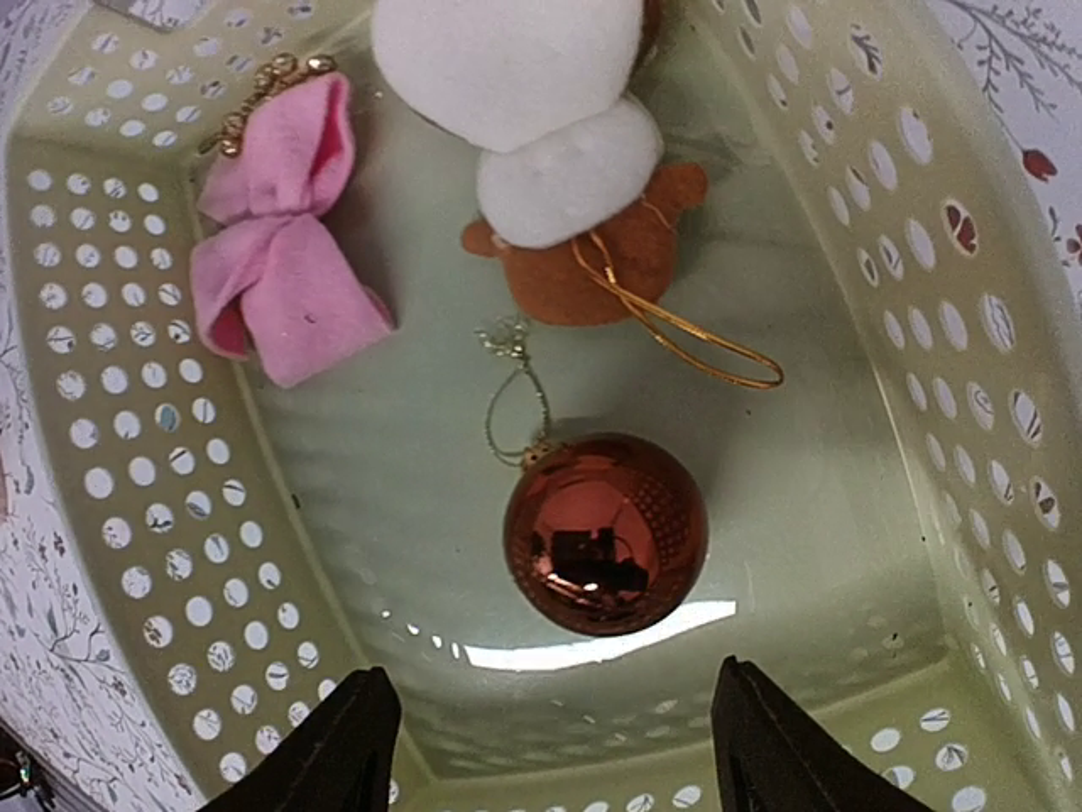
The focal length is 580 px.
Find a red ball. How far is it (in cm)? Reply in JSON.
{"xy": [606, 533], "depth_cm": 11.9}
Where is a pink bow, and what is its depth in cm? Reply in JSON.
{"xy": [273, 278], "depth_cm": 14.9}
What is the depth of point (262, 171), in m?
0.159
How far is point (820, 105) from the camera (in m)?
0.095
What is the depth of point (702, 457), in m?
0.147
